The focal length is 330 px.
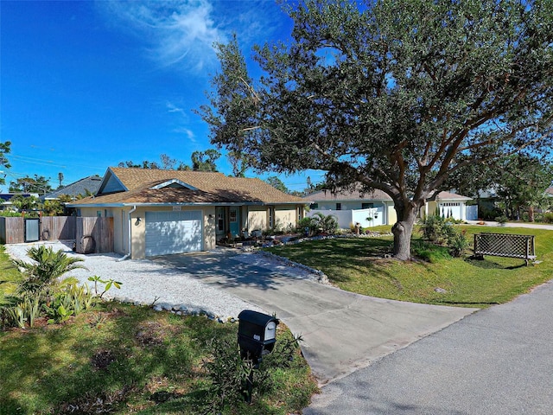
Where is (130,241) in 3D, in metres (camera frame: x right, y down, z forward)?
(-6.05, 1.41, 13.50)

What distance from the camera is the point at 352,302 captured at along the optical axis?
816 cm

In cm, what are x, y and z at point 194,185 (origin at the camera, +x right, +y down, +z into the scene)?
(-490, -132, 1962)

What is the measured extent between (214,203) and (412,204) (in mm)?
8888

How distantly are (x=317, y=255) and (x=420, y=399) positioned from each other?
9772 mm

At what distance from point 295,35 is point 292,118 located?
2748 mm

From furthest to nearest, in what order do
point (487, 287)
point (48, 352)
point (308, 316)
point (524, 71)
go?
1. point (487, 287)
2. point (524, 71)
3. point (308, 316)
4. point (48, 352)

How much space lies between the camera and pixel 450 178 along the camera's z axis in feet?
45.9

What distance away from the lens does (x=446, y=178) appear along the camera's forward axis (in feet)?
44.9

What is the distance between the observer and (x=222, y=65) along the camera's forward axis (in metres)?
11.2

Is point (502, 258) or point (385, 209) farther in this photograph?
point (385, 209)

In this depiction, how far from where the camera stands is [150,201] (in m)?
13.6

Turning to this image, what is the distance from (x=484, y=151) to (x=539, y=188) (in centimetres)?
246

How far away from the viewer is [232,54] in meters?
10.9

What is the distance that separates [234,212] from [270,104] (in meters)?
9.25

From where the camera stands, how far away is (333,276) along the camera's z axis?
34.8ft

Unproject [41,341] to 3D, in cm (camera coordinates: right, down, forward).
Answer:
(-344, 195, 478)

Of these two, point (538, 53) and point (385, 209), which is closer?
point (538, 53)

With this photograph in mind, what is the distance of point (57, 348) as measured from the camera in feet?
15.2

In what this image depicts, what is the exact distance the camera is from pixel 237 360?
138 inches

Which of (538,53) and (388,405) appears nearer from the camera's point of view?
(388,405)

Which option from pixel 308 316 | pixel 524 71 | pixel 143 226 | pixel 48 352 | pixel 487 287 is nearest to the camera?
pixel 48 352

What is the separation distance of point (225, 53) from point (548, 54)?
8978mm
